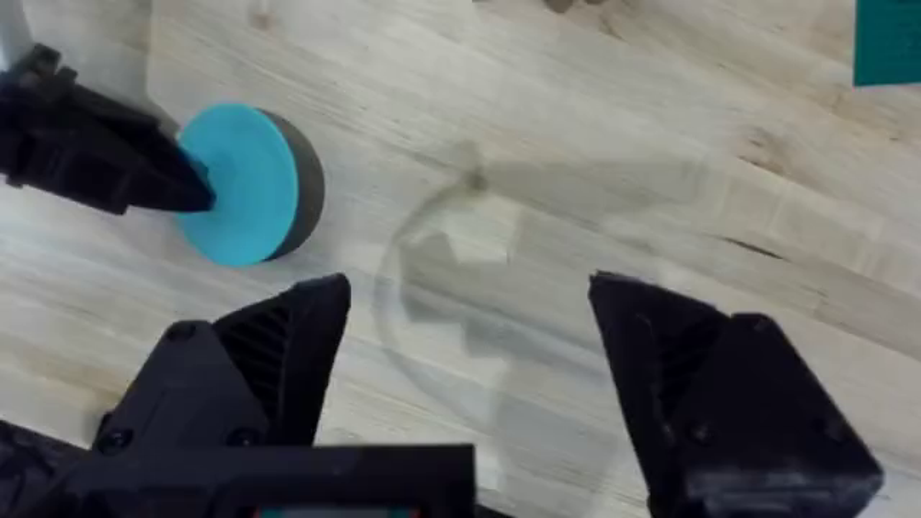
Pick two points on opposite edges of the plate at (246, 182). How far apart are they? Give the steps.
Actual span ~ 11.6 cm
Edge pixels: (247, 264), (253, 106)
Span in the image = sqrt((253 - 247)**2 + (264 - 106)**2) = 158 px
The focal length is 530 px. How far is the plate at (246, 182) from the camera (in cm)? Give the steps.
Depth = focal length * actual span / span in the image = 530 * 11.6 / 158 = 38.9 cm
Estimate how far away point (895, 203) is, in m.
0.404
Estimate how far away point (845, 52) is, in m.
0.388
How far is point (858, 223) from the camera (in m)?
0.406
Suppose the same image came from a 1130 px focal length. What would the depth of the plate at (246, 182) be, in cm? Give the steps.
Depth = focal length * actual span / span in the image = 1130 * 11.6 / 158 = 83.0 cm
